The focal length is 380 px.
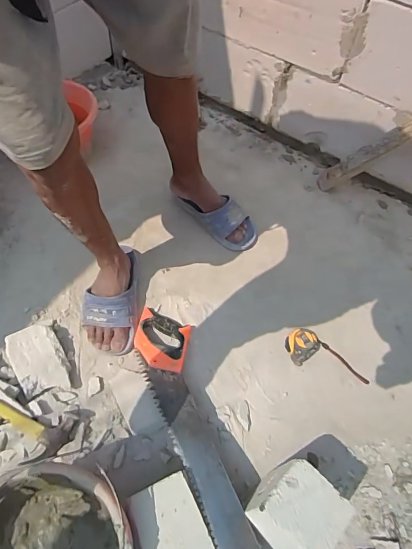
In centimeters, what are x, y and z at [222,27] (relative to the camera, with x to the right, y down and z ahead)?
(4.3, -65.6, 101.0)

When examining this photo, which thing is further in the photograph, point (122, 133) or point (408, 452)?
point (122, 133)

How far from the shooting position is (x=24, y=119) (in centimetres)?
43.1

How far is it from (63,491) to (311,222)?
32.58 inches

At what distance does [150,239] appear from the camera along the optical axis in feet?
3.162

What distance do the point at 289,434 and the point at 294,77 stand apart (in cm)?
86.6

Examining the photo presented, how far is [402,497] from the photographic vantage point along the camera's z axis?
0.682 m

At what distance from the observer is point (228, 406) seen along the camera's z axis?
75.7cm

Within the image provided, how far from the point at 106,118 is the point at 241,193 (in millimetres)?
492

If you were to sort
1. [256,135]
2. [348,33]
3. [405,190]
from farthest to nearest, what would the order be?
1. [256,135]
2. [405,190]
3. [348,33]

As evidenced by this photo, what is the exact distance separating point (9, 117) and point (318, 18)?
0.768 meters

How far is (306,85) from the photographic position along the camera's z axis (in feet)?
3.245

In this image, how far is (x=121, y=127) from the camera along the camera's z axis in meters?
1.176

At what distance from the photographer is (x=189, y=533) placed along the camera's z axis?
55.4cm

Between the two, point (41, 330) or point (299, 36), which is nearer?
point (41, 330)

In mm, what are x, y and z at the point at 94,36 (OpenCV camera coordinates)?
(-362, -774, 1237)

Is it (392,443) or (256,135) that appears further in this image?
(256,135)

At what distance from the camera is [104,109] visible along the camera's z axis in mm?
1189

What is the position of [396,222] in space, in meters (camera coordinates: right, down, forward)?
(0.513, -0.142, 1.025)

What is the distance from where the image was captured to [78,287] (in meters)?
0.873

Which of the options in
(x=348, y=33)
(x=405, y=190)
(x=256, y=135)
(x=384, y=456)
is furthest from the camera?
(x=256, y=135)

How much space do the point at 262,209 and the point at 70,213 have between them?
0.558 metres

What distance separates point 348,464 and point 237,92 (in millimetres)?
998
